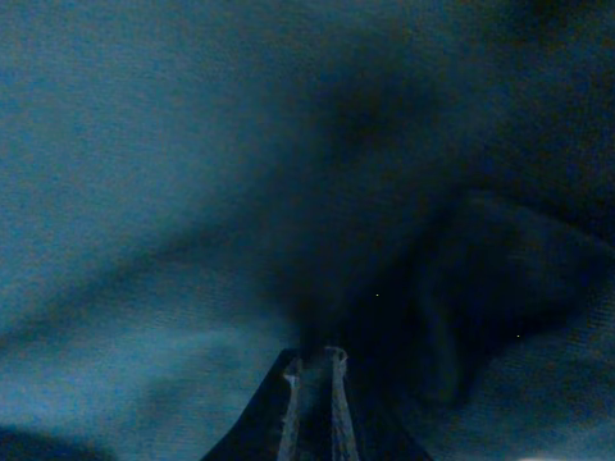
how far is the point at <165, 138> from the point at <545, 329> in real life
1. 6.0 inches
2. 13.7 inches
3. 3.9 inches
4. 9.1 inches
3.
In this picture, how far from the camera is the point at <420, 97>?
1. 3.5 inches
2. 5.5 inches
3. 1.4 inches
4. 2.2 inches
1.
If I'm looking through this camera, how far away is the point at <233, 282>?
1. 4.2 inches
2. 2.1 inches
1.
